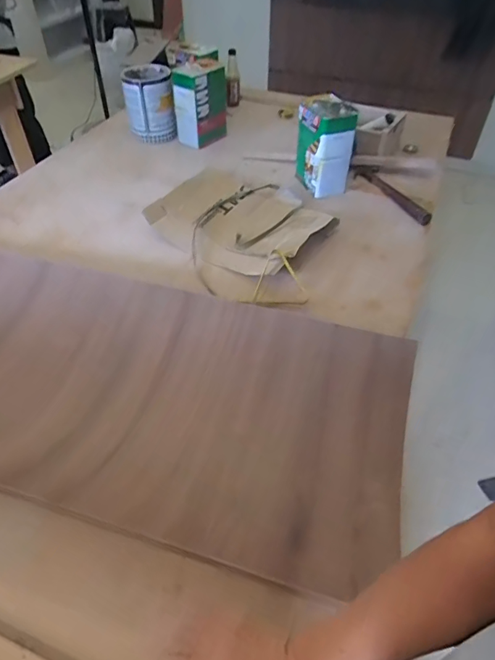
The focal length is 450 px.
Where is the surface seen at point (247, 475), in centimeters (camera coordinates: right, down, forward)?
(0.0, 22.5, 69.7)

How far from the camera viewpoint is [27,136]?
2.38 m

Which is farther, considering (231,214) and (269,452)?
(231,214)

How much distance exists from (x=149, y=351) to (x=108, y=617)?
16.18 inches

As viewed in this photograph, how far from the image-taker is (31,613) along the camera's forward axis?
57.5cm

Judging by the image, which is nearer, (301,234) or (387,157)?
(301,234)

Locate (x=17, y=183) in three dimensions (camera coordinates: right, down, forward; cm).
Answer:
(-67.0, -42.7, 131.4)

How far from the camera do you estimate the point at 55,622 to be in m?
0.57

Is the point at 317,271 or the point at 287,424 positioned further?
the point at 317,271

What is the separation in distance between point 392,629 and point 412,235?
102.3cm

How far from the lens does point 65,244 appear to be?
1.12m

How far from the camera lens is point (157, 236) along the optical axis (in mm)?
1138

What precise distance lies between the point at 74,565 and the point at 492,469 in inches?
57.50

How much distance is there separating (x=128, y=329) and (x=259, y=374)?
25.9cm

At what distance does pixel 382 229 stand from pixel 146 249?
601 millimetres

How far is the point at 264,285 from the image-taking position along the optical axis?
0.99 m

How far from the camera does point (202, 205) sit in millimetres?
1240

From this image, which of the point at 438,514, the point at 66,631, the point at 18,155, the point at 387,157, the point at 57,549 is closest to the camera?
the point at 66,631

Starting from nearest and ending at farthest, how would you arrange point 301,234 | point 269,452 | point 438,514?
1. point 269,452
2. point 301,234
3. point 438,514

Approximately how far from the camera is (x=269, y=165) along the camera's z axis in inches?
58.00

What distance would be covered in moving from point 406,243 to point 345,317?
36.5 cm

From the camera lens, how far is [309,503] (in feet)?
2.22

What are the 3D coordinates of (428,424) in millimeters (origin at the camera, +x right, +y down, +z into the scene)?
(655, 341, 1636)
